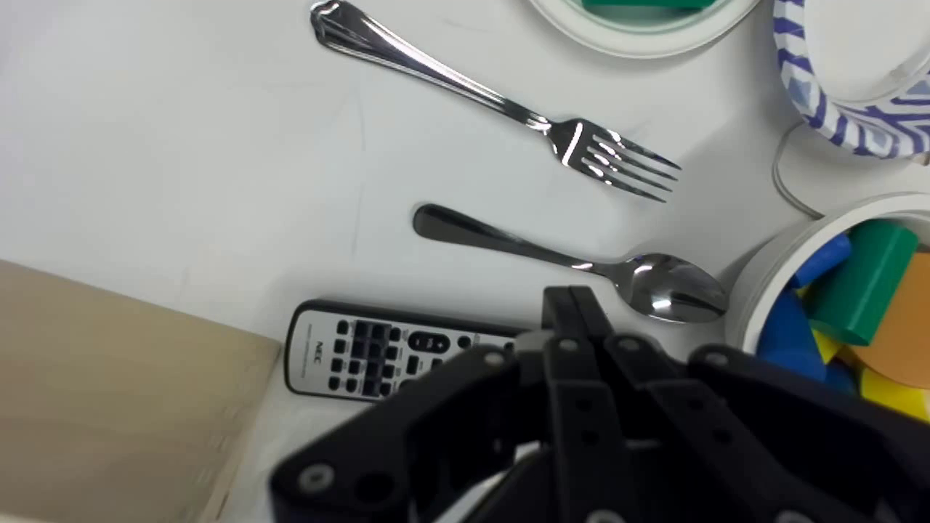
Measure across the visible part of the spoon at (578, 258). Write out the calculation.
Real size ≈ 17.6 cm
Edges: (420, 206), (727, 308)
Apparent size = √((727 - 420)² + (308 - 206)²) = 324 px
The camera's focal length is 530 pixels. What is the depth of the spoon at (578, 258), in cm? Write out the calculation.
Distance = focal length · real size / apparent size = 530 · 17.6 / 324 = 28.8 cm
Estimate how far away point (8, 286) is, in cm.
23.2
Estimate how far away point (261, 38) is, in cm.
23.8
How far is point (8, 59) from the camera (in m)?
0.23
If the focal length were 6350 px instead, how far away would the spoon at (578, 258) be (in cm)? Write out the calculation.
Distance = focal length · real size / apparent size = 6350 · 17.6 / 324 = 344.9 cm
